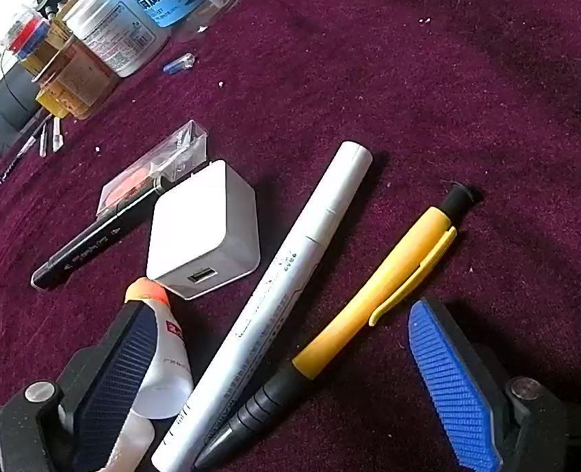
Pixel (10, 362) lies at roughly 26.2cm from the camera.
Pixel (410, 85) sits 17.5cm from the camera.
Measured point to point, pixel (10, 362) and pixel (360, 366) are 27.8cm apart.
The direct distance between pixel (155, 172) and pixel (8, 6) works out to 175.6cm.
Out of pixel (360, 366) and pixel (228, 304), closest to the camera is pixel (360, 366).
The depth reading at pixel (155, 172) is 24.0cm.
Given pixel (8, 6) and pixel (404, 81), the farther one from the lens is pixel (8, 6).
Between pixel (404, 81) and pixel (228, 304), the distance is 12.4cm.
